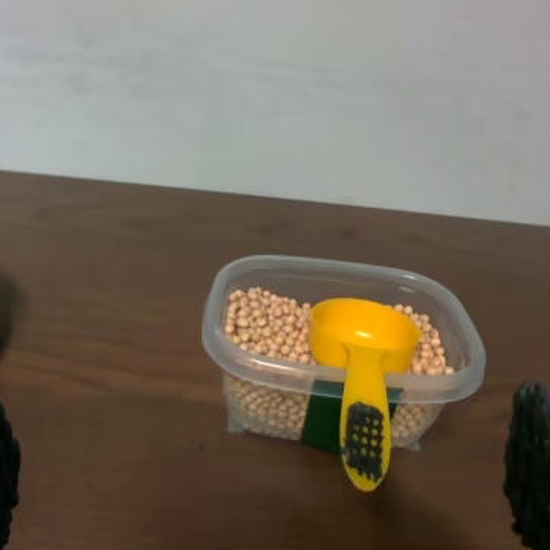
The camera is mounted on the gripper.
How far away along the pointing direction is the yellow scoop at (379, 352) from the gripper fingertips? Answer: about 6.0 inches
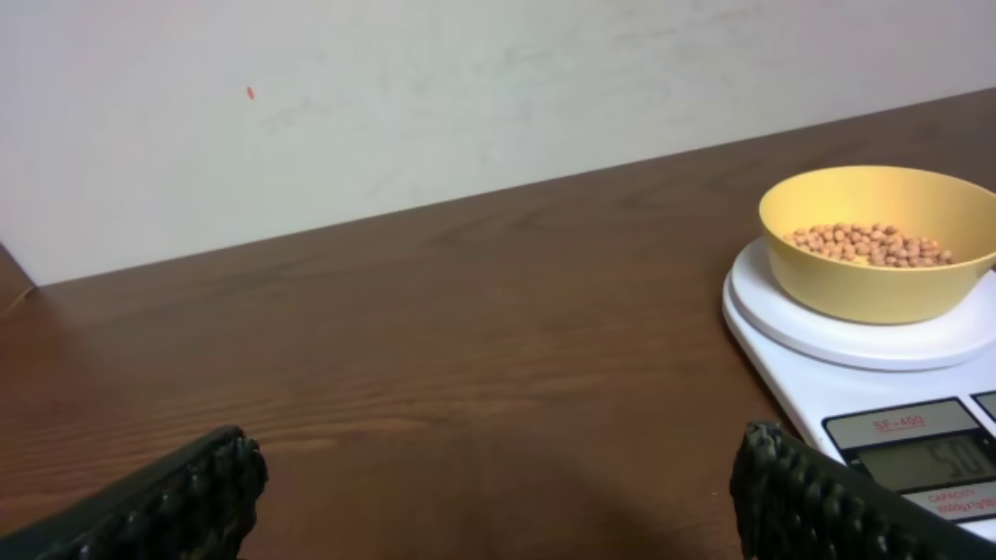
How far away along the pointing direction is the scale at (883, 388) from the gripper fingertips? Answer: about 5.3 inches
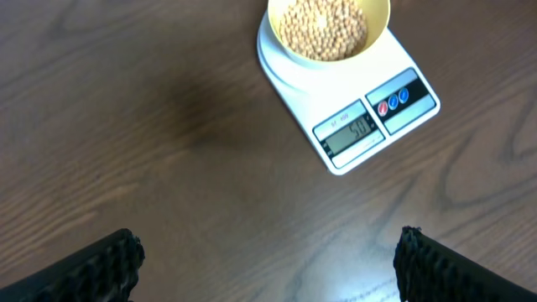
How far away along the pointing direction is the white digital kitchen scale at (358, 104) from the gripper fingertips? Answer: about 9.2 inches
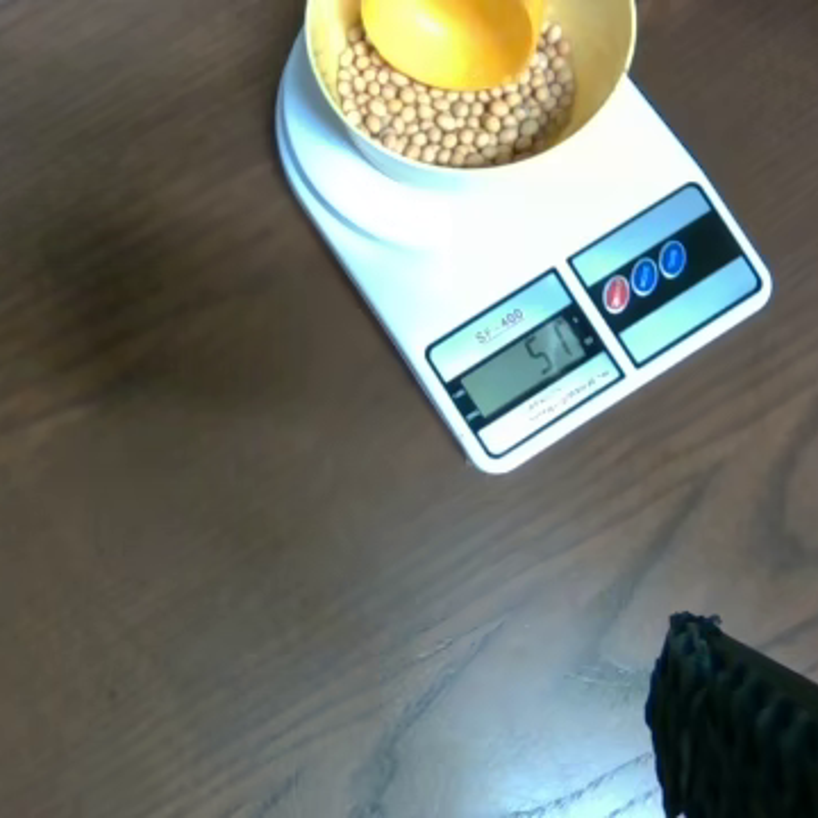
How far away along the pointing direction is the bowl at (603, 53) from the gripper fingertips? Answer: about 9.5 inches
